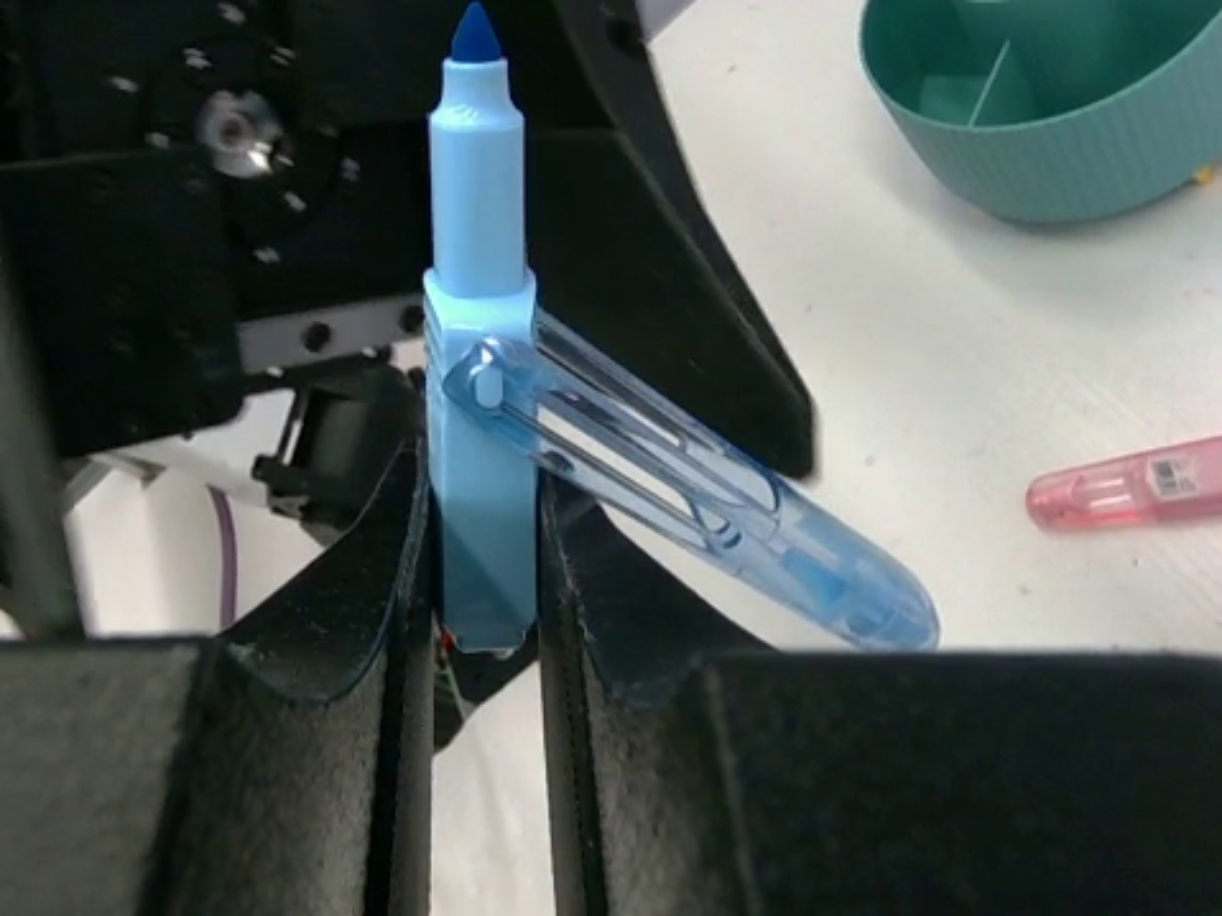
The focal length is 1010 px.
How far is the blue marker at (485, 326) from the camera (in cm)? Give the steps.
Physical span ≈ 1.2 cm
Edge pixels: (427, 327), (532, 326)
Span in pixels = sqrt((532 - 427)^2 + (327 - 326)^2) = 105 px
Distance from the camera = focal length * physical span / span in pixels = 1010 * 1.2 / 105 = 11.5 cm
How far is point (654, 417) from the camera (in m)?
0.127
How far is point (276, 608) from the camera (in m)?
0.086
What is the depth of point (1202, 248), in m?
0.408
